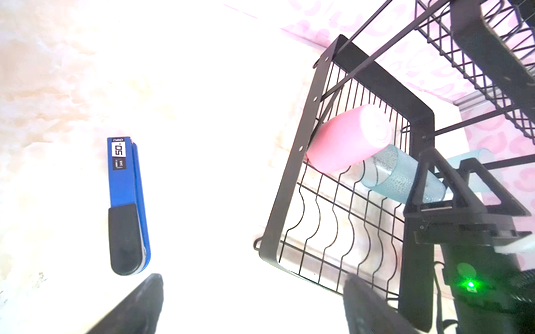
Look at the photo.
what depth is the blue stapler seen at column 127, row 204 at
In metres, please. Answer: Somewhere near 0.203 meters.
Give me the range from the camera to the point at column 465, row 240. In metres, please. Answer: 0.217 meters or so.
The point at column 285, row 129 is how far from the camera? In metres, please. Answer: Its depth is about 0.380 meters.
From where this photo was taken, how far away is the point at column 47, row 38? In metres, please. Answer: Approximately 0.245 meters.
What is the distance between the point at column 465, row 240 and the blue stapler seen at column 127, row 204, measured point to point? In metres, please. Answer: Just about 0.344 meters.
